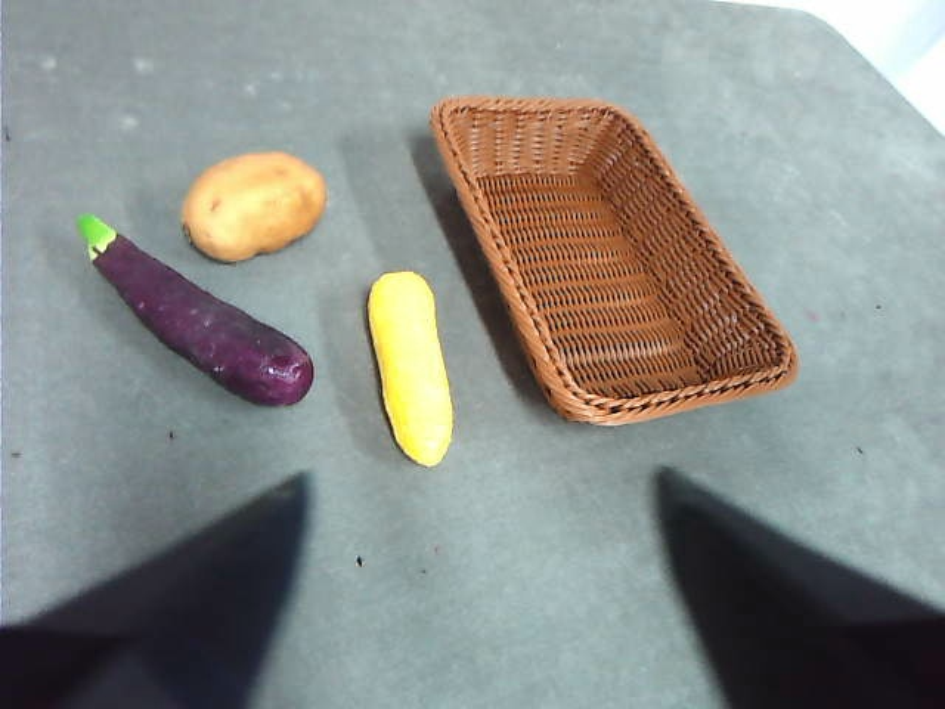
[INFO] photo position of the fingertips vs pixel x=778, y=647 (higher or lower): higher
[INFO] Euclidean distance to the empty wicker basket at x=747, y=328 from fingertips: 39 cm
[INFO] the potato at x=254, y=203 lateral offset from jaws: 14 cm left
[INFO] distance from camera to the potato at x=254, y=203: 42 cm
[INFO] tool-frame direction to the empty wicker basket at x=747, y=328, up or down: down
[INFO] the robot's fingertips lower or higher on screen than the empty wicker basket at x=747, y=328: lower
